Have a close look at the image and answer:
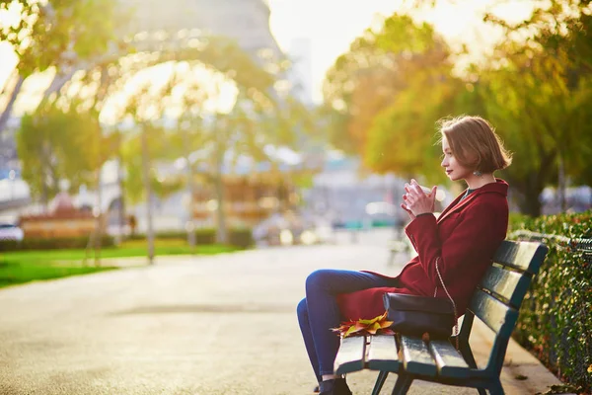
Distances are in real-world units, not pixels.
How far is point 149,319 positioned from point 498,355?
22.5ft

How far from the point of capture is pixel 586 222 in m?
5.67

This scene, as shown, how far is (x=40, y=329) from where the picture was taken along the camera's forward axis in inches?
368

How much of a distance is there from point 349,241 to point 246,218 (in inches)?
219

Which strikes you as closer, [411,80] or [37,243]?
[411,80]

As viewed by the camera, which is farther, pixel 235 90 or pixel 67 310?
pixel 235 90

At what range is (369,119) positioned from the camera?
39406mm

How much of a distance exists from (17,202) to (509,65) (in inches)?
2233

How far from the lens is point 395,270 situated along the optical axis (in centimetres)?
2044

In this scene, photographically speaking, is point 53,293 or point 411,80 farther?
point 411,80

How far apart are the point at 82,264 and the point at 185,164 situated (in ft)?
60.0

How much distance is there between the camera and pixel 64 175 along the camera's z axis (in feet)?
198

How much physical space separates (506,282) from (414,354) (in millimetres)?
504

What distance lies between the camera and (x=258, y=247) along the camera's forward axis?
4281 centimetres

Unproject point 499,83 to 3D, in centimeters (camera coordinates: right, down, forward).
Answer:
(383, -214, 1792)

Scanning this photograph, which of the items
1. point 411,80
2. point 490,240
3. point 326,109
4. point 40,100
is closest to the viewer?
point 490,240

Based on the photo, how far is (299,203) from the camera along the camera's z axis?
6844 centimetres

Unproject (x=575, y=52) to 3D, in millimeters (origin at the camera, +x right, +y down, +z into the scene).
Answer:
(2871, -1484, 9781)

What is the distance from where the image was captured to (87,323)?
9898mm

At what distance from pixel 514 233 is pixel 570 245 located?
3369 millimetres

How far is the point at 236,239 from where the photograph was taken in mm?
41438

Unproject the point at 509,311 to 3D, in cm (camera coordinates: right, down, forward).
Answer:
(85, 45, 379)

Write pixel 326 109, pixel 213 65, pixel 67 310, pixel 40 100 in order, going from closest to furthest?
pixel 67 310, pixel 40 100, pixel 213 65, pixel 326 109
